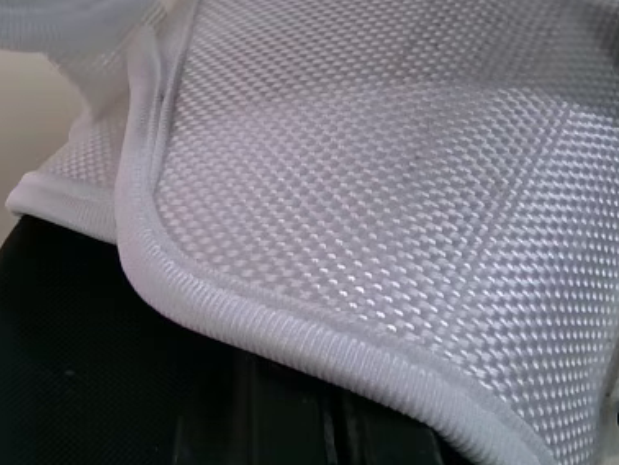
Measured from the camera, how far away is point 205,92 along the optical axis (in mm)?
82

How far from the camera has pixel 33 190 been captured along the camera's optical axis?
0.326 ft

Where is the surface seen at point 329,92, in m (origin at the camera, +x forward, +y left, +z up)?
(0.083, -0.002, 0.018)

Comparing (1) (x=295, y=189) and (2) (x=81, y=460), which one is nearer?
(1) (x=295, y=189)

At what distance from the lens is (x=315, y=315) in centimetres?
6.3

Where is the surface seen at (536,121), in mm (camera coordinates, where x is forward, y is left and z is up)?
(85, -29, 14)

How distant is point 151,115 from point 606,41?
6.5cm

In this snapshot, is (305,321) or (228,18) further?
(228,18)

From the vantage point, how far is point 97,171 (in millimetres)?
93

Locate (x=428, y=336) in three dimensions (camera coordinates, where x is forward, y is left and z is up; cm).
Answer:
(6.4, -1.1, -1.0)

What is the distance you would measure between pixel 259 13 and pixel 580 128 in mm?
46

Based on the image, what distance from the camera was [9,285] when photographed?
114 millimetres

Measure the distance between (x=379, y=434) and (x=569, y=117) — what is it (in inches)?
2.02

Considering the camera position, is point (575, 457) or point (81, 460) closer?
point (575, 457)

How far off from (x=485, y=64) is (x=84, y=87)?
0.198 ft

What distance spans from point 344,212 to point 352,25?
0.033 metres

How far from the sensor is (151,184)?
76 mm

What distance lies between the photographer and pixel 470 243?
7.2 cm

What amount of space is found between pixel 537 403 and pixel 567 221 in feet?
0.075

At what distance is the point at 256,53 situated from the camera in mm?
87

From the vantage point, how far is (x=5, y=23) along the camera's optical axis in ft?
0.260
